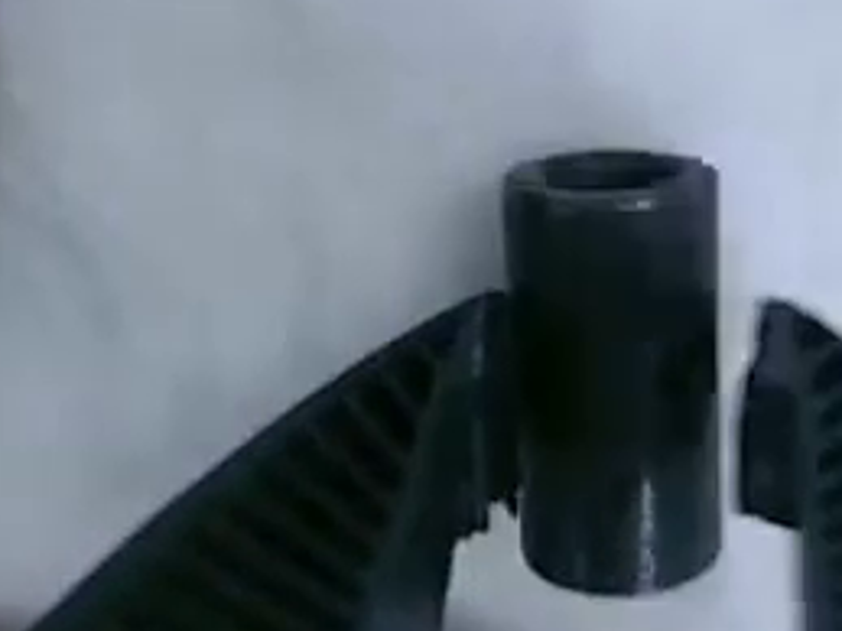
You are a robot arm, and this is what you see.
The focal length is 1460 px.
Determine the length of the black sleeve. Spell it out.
four centimetres

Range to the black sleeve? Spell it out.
twelve centimetres

